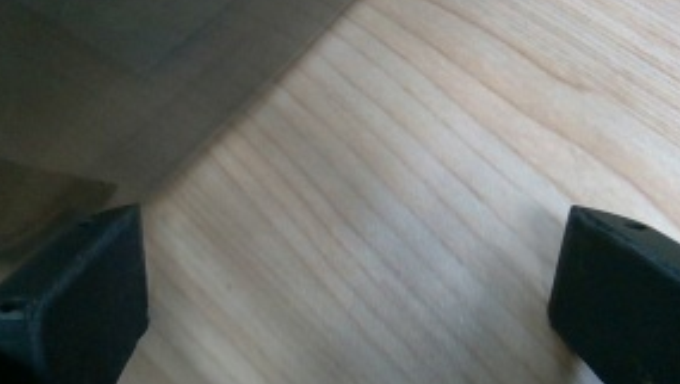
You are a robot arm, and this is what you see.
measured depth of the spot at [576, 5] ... 14.8cm
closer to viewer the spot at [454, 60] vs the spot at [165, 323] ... the spot at [165, 323]
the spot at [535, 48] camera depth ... 13.9cm
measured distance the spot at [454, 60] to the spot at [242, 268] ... 7.6cm
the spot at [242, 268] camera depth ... 10.4cm
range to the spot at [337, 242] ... 10.8cm
